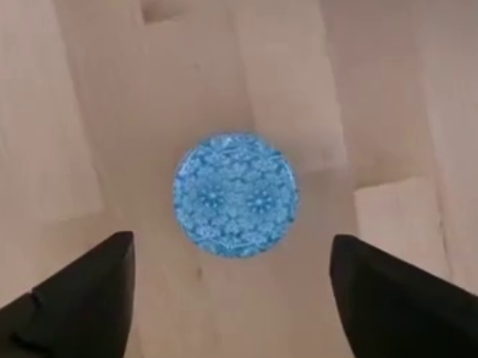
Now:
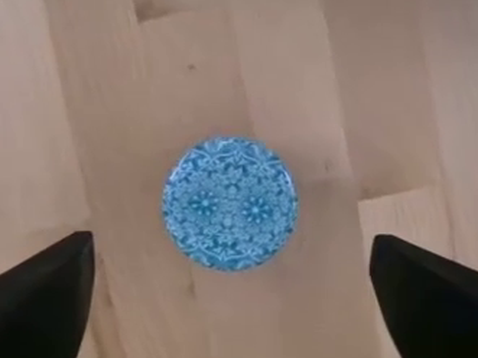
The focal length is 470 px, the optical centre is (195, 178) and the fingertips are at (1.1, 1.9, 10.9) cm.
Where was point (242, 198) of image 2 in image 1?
[246, 191]
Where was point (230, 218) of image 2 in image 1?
[235, 209]
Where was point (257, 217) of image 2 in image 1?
[261, 208]
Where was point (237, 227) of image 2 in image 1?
[242, 217]
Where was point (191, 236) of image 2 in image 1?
[200, 226]
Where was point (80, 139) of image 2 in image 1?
[92, 136]
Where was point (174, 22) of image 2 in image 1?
[179, 23]
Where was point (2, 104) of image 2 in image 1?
[18, 105]
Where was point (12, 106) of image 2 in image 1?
[27, 106]
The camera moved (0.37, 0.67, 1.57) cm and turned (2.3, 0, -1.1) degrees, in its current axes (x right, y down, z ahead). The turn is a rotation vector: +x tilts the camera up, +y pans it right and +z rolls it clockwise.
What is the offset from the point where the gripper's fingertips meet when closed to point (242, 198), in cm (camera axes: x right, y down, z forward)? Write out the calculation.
In image 1: (246, 191)
Lens distortion: small
Corrected for the turn = (246, 191) rotated by (-2.3, 0, 1.1) degrees = (246, 211)
Disparity in y = 211 - 198 = 13 px
Pixels from centre = 211 - 178 = 33 px
Depth = (focal length * move down - pixels from centre * move ahead) / disparity = (470 * 0.67 - 33 * 1.57) / 13 = (314.9 - 51.81) / 13 = 263.09 / 13 = 20.2 cm
Right of the camera = (x - centre x) * depth / focal length = (242 - 195) * 20.2 / 470 = 2.0 cm
Down from the camera = (y - centre y) * depth / focal length = (198 - 178) * 20.2 / 470 = 0.9 cm
From the fingertips = (right, down, depth) - fingertips = (2.0, 0.9, 20.2) - (1.1, 1.9, 10.9) = (0.9, -1.0, 9.3) cm
Would closing now pinch that exact spot? no
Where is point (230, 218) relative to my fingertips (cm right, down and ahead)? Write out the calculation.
In image 1: (235, 209)
Lens distortion: small, but the shift is too small to rely on once the turn is undone
Depth ≈ 21.2 cm
Right of the camera = (x - centre x) * depth / focal length = (230 - 195) * 21.2 / 470 = 1.6 cm
Down from the camera = (y - centre y) * depth / focal length = (218 - 178) * 21.2 / 470 = 1.8 cm
From the fingertips = (right, down, depth) - fingertips = (1.6, 1.8, 21.2) - (1.1, 1.9, 10.9) = (0.5, -0.1, 10.3) cm
Would closing now pinch that exact spot? no
